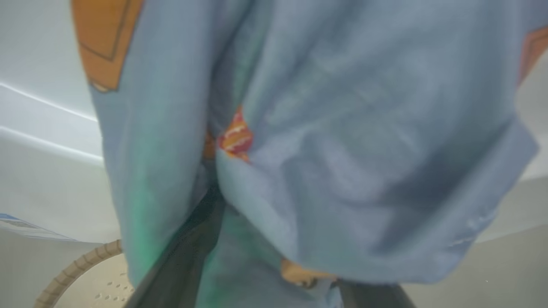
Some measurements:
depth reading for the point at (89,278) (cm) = 14.7
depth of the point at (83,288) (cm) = 14.8
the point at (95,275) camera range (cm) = 14.9
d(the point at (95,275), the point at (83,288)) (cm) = 1.4
